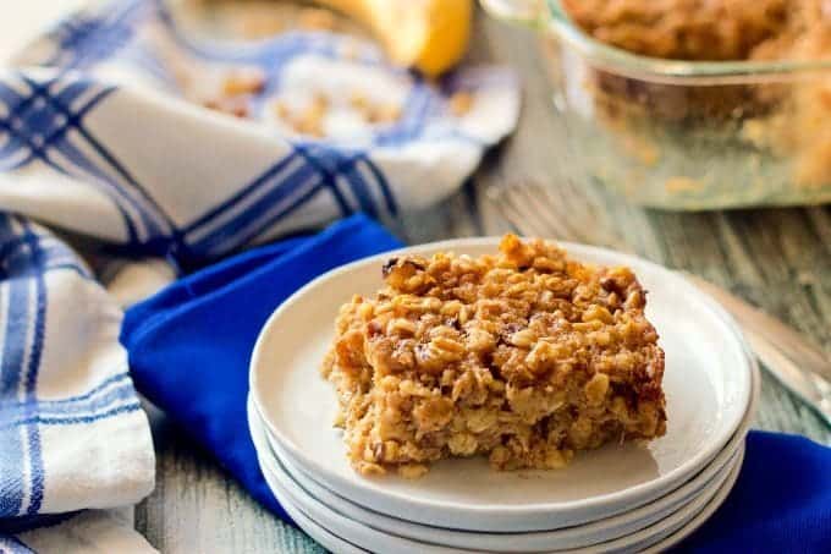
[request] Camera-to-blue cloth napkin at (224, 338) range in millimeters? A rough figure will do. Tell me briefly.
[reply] Looks like 667 mm.
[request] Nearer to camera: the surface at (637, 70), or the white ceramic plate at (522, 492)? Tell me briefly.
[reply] The white ceramic plate at (522, 492), it seems.
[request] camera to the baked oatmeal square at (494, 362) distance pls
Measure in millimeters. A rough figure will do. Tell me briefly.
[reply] Approximately 562 mm.
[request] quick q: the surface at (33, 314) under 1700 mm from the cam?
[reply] Yes.
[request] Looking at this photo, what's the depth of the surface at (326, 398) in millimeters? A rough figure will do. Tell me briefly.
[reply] Its depth is about 608 mm.
